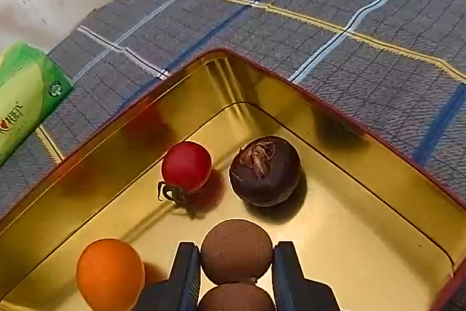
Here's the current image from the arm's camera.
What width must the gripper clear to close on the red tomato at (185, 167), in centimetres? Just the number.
2.7
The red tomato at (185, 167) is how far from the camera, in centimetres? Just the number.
19.7
